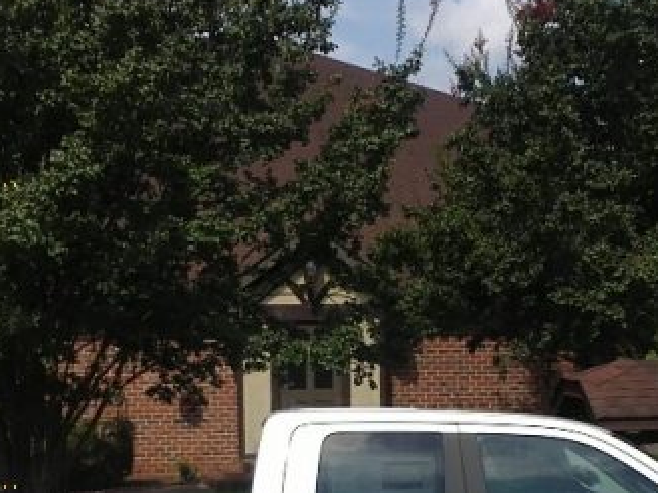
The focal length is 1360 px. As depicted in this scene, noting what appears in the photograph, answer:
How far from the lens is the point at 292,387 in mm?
19508

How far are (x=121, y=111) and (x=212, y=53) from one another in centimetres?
143

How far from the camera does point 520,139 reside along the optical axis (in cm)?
1191

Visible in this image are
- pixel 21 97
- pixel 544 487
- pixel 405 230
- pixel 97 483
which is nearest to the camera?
pixel 544 487

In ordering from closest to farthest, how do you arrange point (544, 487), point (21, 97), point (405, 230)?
point (544, 487), point (21, 97), point (405, 230)

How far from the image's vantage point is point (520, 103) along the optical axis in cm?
1181

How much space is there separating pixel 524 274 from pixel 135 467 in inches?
305

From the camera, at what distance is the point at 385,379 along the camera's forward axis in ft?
58.8

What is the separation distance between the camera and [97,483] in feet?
53.3

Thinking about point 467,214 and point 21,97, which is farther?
point 467,214

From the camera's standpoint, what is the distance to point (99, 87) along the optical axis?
27.0 ft

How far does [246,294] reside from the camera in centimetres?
990

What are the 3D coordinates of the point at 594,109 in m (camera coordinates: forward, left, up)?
(12.02, -2.33, 1.19)

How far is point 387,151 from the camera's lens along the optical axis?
9.81 metres

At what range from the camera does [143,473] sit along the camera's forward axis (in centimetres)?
1743

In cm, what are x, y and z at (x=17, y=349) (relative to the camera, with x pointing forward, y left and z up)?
(889, 201, -67)

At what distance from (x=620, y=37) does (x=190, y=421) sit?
28.1ft

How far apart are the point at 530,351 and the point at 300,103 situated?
12.1 ft

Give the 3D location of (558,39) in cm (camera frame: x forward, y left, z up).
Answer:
(1197, -199, 179)

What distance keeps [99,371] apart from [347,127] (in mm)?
2489

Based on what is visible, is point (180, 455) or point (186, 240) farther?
point (180, 455)

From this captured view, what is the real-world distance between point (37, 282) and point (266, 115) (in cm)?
199

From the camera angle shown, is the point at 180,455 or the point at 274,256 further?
the point at 180,455
